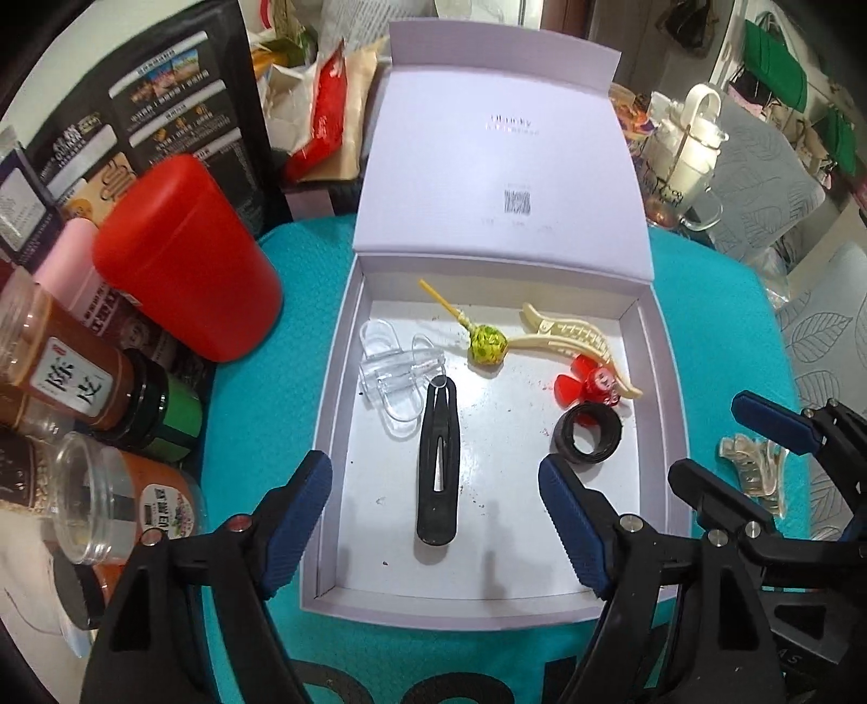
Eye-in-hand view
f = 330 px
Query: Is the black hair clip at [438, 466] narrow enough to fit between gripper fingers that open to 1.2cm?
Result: No.
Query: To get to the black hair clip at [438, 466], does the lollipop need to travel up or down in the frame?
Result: Down.
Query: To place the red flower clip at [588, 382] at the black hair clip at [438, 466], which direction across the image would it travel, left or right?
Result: Left.
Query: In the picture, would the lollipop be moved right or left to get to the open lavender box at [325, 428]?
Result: Left.
